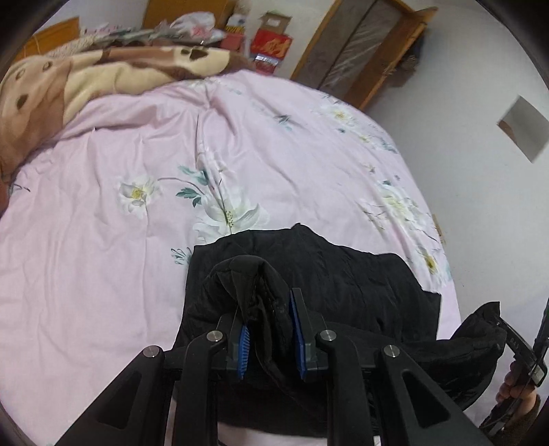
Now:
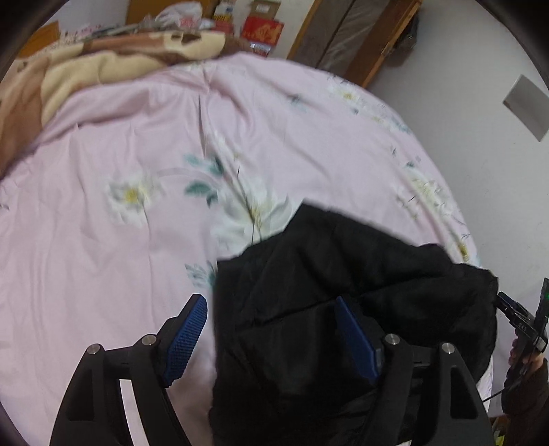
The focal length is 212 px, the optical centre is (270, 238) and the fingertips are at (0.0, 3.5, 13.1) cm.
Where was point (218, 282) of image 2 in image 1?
[191, 260]
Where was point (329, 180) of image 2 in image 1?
[298, 192]
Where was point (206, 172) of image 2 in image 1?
[195, 180]
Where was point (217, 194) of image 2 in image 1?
[201, 198]
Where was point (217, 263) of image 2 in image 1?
[194, 248]
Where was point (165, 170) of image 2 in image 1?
[164, 177]
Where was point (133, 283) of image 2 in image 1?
[132, 258]
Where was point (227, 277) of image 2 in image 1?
[199, 258]
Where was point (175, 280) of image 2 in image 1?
[163, 258]
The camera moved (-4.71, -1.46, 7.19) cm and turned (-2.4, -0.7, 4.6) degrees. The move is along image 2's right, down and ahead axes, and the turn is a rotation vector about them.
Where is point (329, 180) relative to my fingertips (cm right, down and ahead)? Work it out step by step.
Same point in image 1: (298, 192)
Lens distortion: too large to triangulate
Depth by eye ≈ 33.8 cm
Right of the camera ≈ 10.0 cm
Down from the camera ≈ -9.8 cm
Offset = (right, down, depth) - fingertips = (10.0, -9.8, 33.8) - (0.0, 3.5, 13.1) = (10.0, -13.3, 20.7) cm
Between the fingers? no
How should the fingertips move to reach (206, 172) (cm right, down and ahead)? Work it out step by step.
Same point in image 1: (195, 180)
Lens distortion: too large to triangulate
Depth by eye ≈ 26.8 cm
Right of the camera ≈ -8.7 cm
Down from the camera ≈ -8.9 cm
Offset = (right, down, depth) - fingertips = (-8.7, -8.9, 26.8) - (0.0, 3.5, 13.1) = (-8.7, -12.4, 13.7) cm
Between the fingers? no
